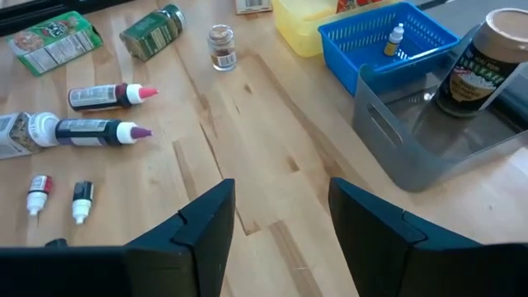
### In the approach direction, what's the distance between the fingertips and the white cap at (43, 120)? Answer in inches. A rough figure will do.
roughly 9 inches

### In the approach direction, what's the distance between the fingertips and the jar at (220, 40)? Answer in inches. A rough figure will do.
roughly 13 inches

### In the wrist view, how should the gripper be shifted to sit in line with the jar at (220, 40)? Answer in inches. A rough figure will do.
left by 3 inches, then up by 3 inches

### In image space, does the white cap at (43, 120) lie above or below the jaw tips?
above

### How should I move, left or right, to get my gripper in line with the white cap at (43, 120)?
left

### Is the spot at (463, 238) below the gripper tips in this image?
yes

